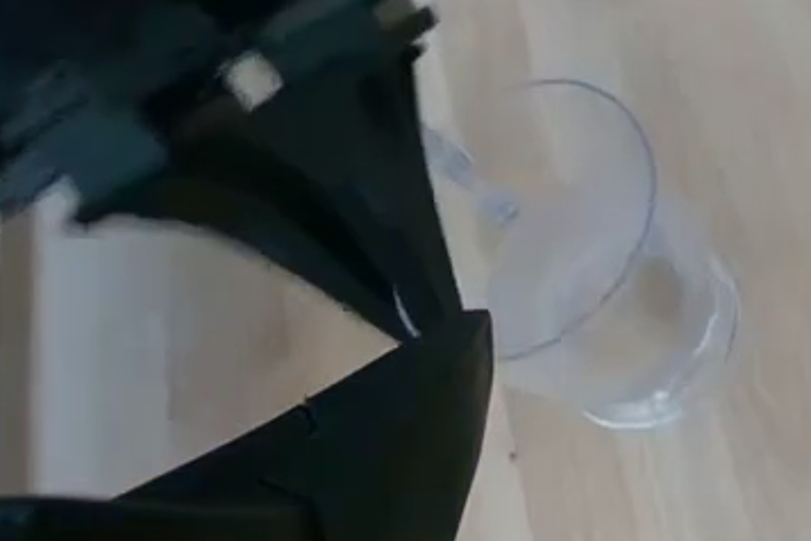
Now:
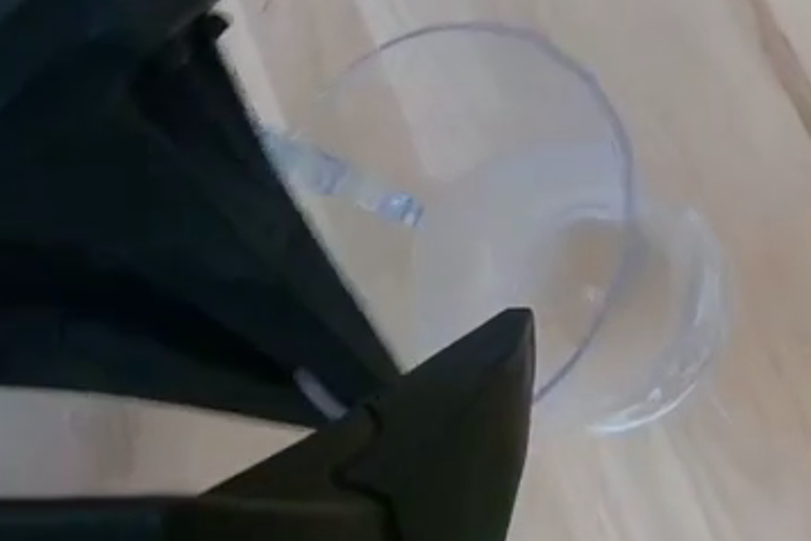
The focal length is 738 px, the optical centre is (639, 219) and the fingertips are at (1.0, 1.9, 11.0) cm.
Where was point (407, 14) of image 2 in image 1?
[561, 42]
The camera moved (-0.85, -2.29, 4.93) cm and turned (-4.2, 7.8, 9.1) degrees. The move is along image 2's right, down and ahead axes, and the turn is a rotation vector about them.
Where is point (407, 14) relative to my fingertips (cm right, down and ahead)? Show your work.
Same point in image 1: (561, 42)
Lens distortion: small
Without the rotation = (561, 42) rotated by (4.2, -7.8, -9.1) degrees = (422, 2)
Shift in x = 422 - 407 = 15 px
Pixels from centre = 422 - 639 = -217 px
Depth = (focal length × move right - pixels from centre × move ahead) / shift = (738 × (-0.85) - (-217) × 4.93) / 15 = (-627.3 - (-1069.81)) / 15 = 442.51 / 15 = 29.5 cm
Right of the camera = (x - centre x) × depth / focal length = (407 - 639) × 29.5 / 738 = -9.3 cm
Down from the camera = (y - centre y) × depth / focal length = (14 - 219) × 29.5 / 738 = -8.2 cm
From the fingertips = (right, down, depth) - fingertips = (-9.3, -8.2, 29.5) - (1.0, 1.9, 11.0) = (-10.3, -10.1, 18.5) cm
If I closed now, would that point be between the fingertips? no
